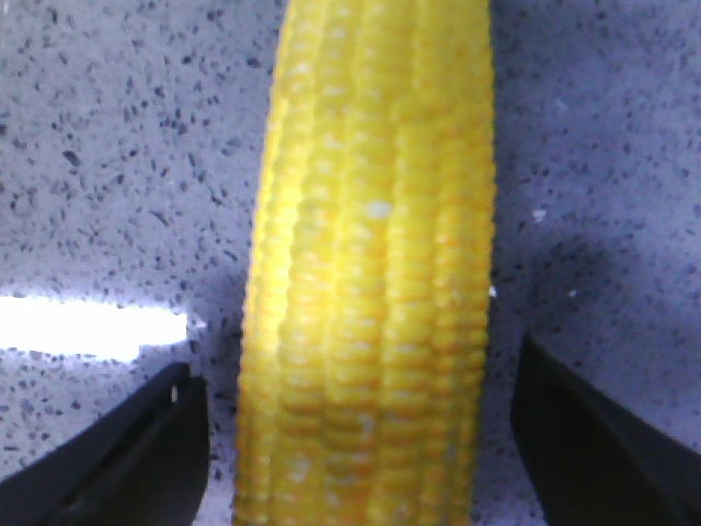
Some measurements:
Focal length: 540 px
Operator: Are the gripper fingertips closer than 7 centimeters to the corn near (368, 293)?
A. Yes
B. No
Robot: A
